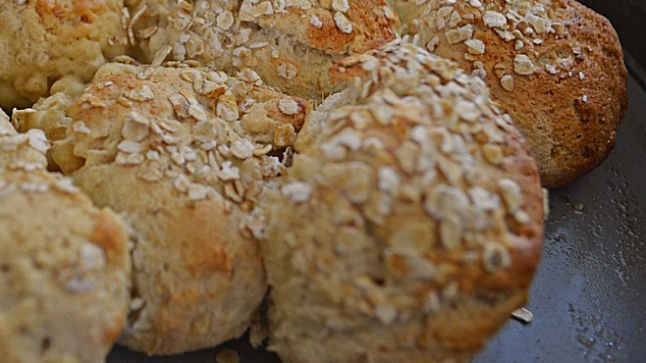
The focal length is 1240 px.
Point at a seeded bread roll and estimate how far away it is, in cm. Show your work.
Pixel: (176, 188)
Edge pixels: (146, 67), (217, 343)
Size in pixels = sqrt((217 - 146)^2 + (343 - 67)^2) = 285 px
Actual size: about 6.3 cm
Distance = focal length * actual size / size in pixels = 1240 * 6.3 / 285 = 27.4 cm
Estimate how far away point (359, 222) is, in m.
0.252
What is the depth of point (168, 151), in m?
0.275
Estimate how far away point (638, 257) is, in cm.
31.5
